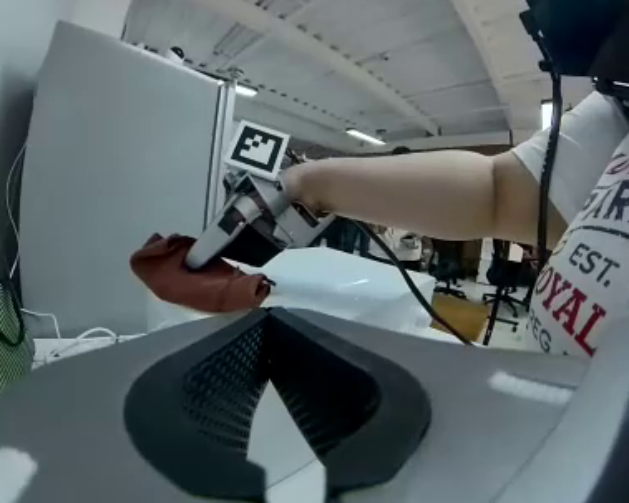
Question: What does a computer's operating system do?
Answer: It manages the computer's hardware and lets other programs run on it.

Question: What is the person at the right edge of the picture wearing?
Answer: A white T-shirt with lettering

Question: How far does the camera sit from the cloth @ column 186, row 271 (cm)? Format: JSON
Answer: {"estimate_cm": 26.4}

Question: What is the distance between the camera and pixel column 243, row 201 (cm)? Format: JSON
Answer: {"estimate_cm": 27.1}

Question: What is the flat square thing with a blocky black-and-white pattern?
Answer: It is a printed visual marker, like the tags used for camera tracking.

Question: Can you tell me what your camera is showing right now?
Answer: A person's outstretched arm is by a gripper device holding a reddish-brown cloth above a white surface, in a room with a grey partition and office chairs behind.

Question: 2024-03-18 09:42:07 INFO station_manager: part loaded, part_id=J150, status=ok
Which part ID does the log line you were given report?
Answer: J150

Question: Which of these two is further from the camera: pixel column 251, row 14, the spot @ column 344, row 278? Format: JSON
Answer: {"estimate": "pixel column 251, row 14"}

